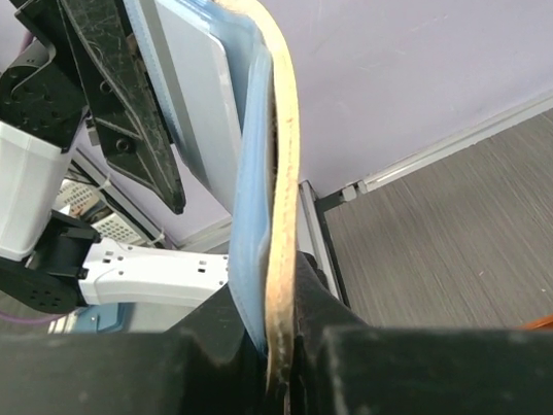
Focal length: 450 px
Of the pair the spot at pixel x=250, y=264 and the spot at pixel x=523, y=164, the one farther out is the spot at pixel x=523, y=164.
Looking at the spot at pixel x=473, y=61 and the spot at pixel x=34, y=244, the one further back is the spot at pixel x=473, y=61.
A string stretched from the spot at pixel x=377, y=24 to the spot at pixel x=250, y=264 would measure 640 mm.
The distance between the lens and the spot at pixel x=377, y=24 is 637 mm.
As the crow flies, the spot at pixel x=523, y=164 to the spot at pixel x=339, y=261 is 290 mm.
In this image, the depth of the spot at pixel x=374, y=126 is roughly 749 mm.
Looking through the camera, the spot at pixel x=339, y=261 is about 656 mm away.
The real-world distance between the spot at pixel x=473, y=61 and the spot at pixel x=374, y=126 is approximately 180 mm.
